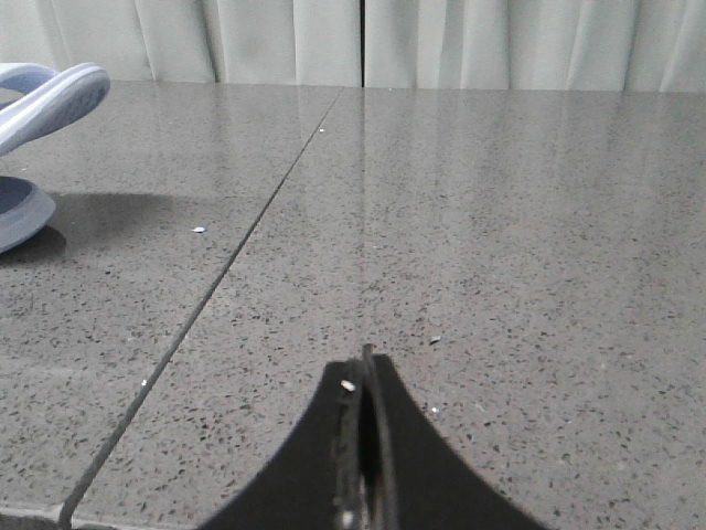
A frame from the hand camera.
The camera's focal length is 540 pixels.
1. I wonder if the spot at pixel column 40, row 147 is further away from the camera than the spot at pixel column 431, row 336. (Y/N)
Y
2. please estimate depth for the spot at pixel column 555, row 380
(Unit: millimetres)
226 millimetres
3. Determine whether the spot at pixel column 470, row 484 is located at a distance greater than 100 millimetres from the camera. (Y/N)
N
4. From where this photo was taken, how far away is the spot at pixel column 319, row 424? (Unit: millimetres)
86 millimetres
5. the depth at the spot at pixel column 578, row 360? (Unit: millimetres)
236 millimetres
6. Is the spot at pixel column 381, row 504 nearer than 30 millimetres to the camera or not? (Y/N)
N
